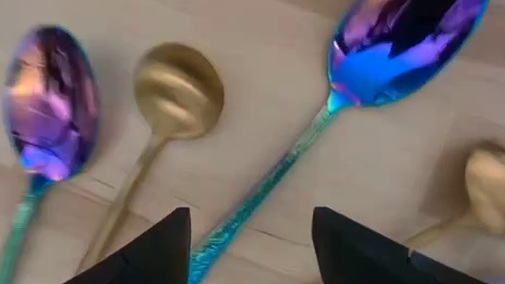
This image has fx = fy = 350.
The iridescent spoon at (407, 26): still ahead of the fingertips after they advance 6 cm in the direction they face? True or false?
Answer: false
I need to know whether the gold spoon at (179, 89) is less than 2.9 cm from the hand's fingertips. True or false?
Answer: false
how far left right up down to get on the iridescent spoon at (407, 26)
Report lengths in centimetres. Round it. Reply in plain English.
Answer: Along its own axes, the gripper should go toward the iridescent spoon at (407, 26) by 5 cm right and 6 cm up.
